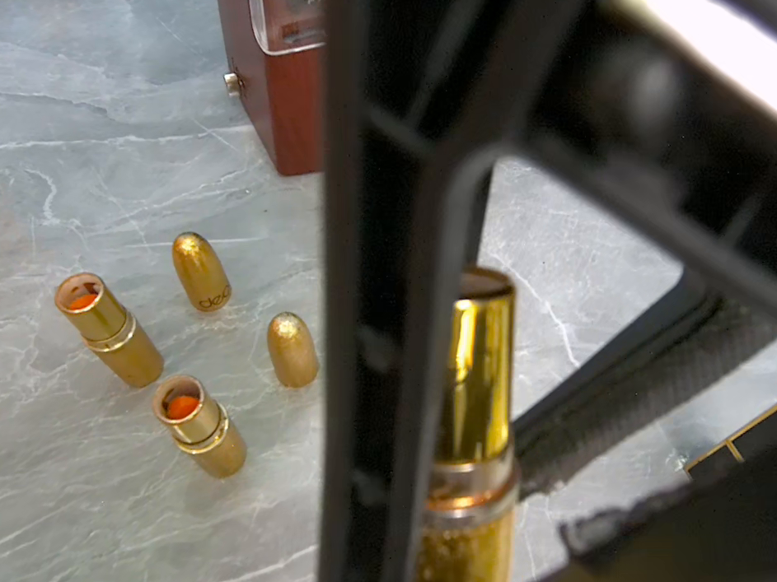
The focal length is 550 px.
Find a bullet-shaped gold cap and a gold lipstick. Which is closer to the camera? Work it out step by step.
Bullet-shaped gold cap: pixel (195, 262), depth: about 24.0 cm
Gold lipstick: pixel (113, 333), depth: about 21.1 cm
Compare the depths: 21.1 < 24.0
Closer to the camera: gold lipstick
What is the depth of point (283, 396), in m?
0.247
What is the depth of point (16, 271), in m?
0.267
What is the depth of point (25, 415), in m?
0.234
